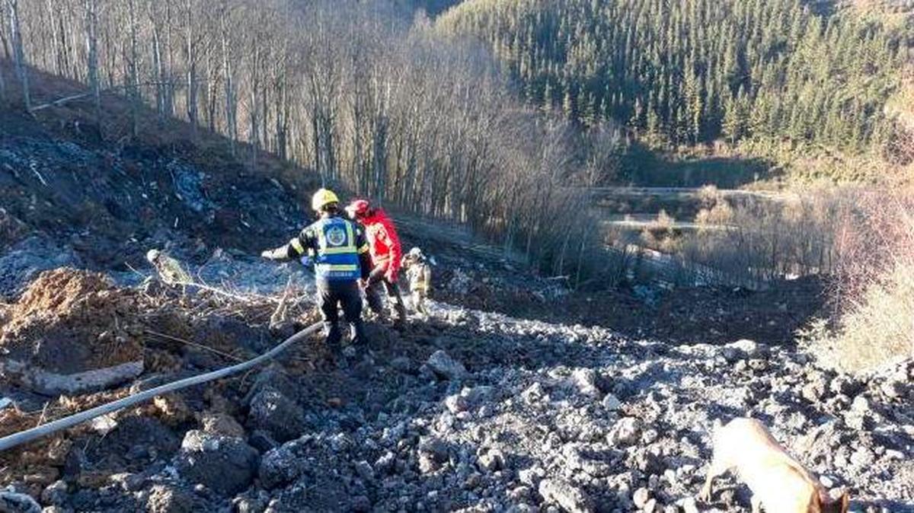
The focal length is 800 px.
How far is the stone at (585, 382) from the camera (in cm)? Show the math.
Opposite edges: (587, 368), (587, 395)
Actual span ≈ 23.0 cm
Span in pixels = 395 - 368 = 27 px
Distance = focal length * actual span / span in pixels = 800 * 23.0 / 27 = 681.5 cm
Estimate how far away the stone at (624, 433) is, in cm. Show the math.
Opposite edges: (607, 434), (641, 434)
Actual span ≈ 23.3 cm
Span in pixels = 641 - 607 = 34 px
Distance = focal length * actual span / span in pixels = 800 * 23.3 / 34 = 548.2 cm
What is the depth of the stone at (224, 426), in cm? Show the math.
Opposite edges: (198, 421), (242, 426)
Actual span ≈ 30.3 cm
Span in pixels = sqrt((242 - 198)^2 + (426 - 421)^2) = 44 px
Distance = focal length * actual span / span in pixels = 800 * 30.3 / 44 = 550.9 cm
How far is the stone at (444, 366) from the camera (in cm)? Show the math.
Opposite edges: (431, 354), (463, 377)
Actual span ≈ 36.9 cm
Span in pixels = sqrt((463 - 431)^2 + (377 - 354)^2) = 39 px
Distance = focal length * actual span / span in pixels = 800 * 36.9 / 39 = 756.9 cm
